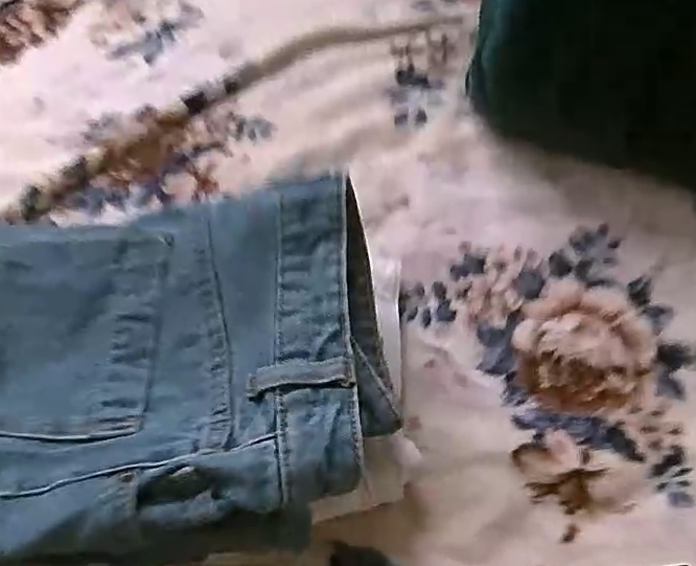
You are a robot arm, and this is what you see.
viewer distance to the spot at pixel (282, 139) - 52.8 cm.
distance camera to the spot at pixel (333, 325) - 31.6 cm.
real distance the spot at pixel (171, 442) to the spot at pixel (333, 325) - 9.6 cm.
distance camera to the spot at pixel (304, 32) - 61.7 cm.
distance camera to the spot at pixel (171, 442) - 28.6 cm.
